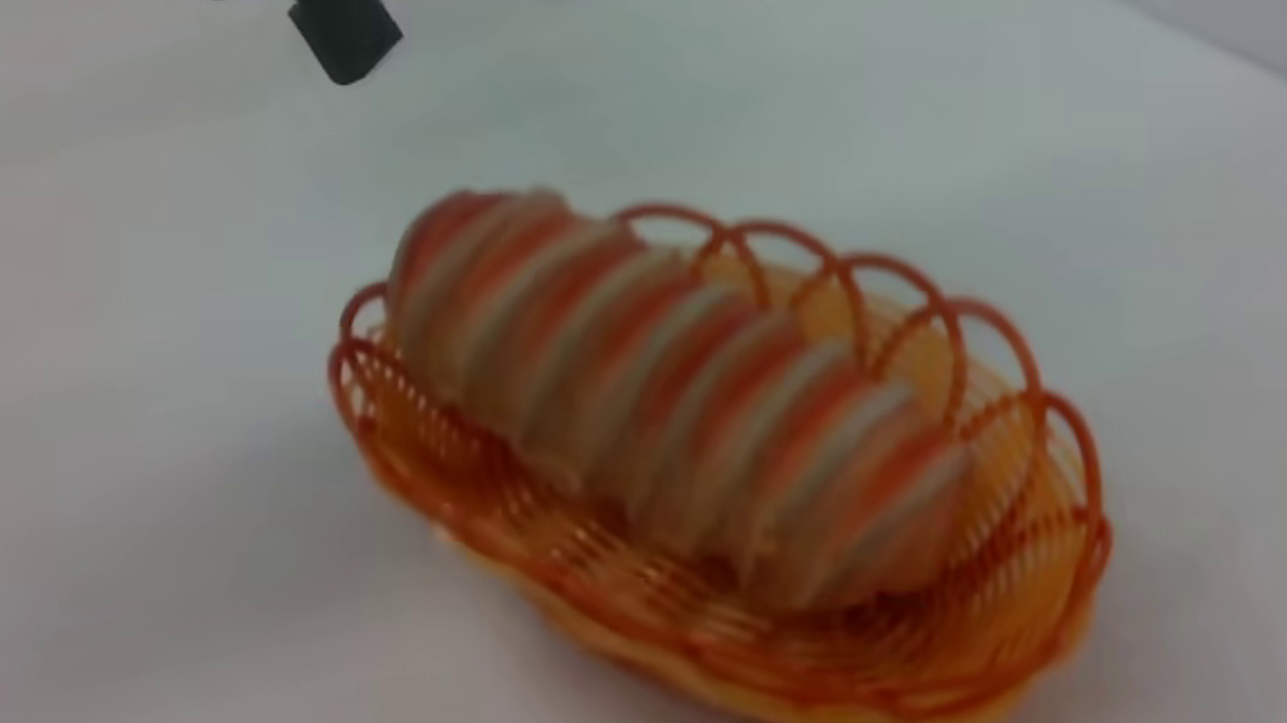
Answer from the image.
Question: Please tell me the depth of the basket at [909, 681] as seen from the camera. Answer in centimeters. Just the number.
Answer: 26.0

Question: The bread at [668, 399]: how wide, in centimeters? Just the number.
Answer: 5.9

Question: Give the true size of the bread at [668, 399] along its longest axis. Answer in centimeters. Just the number.
Answer: 15.1

Question: Let me check the distance from the basket at [909, 681] to the bread at [668, 399]. Answer in centimeters. Just the number.
Answer: 8.0

